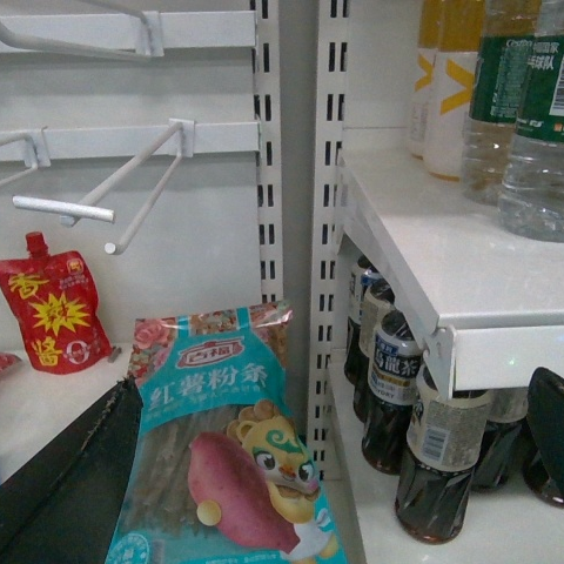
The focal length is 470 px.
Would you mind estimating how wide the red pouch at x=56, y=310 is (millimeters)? 94 millimeters
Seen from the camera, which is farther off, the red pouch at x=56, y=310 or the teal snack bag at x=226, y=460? the red pouch
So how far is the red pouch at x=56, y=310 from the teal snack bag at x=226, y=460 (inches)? 11 inches
